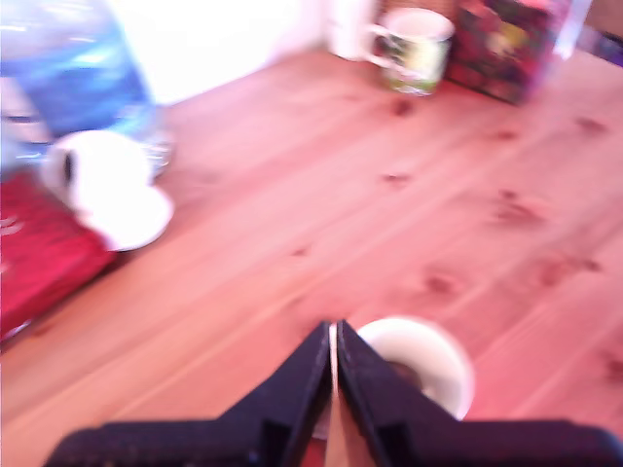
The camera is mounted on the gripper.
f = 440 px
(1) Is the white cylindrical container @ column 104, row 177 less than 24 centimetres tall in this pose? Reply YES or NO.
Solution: YES.
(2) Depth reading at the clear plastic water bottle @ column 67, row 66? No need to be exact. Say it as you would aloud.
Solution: Thirty-nine centimetres.
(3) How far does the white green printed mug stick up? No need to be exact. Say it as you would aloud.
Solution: Eight centimetres.
